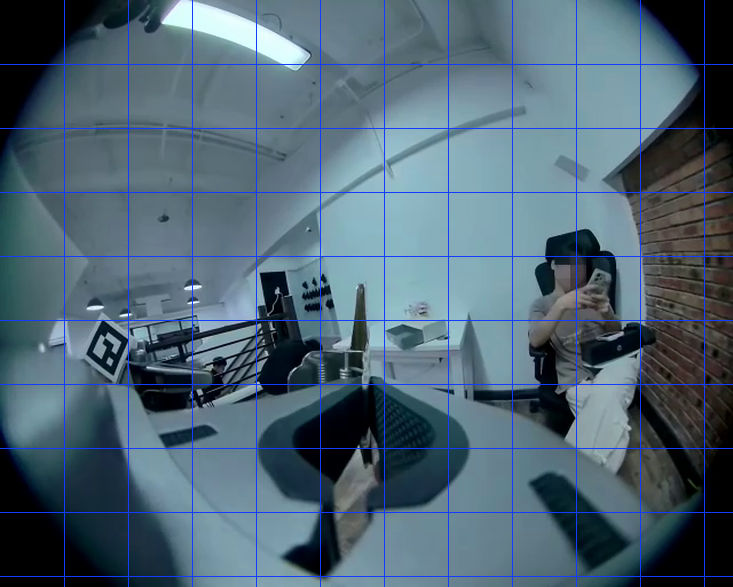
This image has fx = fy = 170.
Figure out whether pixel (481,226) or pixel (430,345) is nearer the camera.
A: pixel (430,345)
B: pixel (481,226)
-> A
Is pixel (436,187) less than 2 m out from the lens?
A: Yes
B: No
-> A
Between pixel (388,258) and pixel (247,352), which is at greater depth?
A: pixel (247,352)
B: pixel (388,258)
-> A
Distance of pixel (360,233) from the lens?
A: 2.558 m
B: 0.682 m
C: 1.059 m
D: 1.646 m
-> D
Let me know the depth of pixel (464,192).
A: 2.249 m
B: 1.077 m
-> B
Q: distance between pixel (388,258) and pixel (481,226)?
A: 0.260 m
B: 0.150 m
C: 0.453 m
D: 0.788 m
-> D
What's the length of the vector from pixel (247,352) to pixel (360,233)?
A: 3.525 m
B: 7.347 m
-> A
